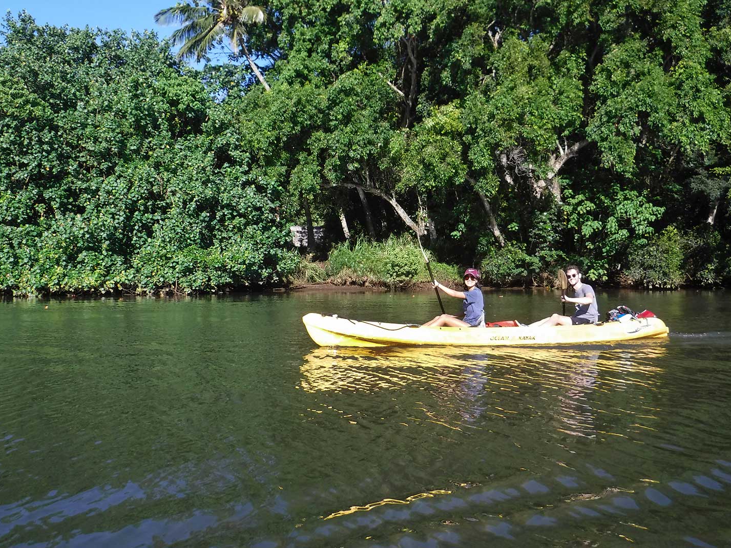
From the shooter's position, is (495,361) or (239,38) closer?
(495,361)

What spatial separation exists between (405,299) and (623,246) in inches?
333

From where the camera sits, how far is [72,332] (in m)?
13.1

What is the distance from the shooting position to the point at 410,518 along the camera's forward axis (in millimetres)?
4755

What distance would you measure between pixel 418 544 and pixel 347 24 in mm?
21870

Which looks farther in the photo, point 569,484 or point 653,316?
point 653,316

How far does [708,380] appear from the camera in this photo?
28.8 ft

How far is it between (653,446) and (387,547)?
297 cm

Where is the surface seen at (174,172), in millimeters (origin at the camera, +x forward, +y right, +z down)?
(22629, -6150, -3258)

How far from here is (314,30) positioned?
972 inches

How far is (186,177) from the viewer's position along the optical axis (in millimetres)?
22186

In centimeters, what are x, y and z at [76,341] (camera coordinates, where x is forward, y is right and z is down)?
(1201, -494, 115)

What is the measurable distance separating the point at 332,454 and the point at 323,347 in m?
5.55

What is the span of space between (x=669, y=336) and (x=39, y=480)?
34.9ft

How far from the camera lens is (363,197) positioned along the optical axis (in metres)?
27.0

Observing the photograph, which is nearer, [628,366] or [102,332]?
[628,366]

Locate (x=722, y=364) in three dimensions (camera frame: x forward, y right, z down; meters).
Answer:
(9.83, 5.03, 1.28)

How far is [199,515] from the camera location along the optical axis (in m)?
4.80

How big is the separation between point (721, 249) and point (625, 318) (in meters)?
13.2

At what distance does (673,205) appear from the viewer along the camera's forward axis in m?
24.8

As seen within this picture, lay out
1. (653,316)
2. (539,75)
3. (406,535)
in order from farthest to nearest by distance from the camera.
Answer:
(539,75) → (653,316) → (406,535)

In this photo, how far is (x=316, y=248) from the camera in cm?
2940

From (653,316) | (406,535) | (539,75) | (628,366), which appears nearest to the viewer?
(406,535)
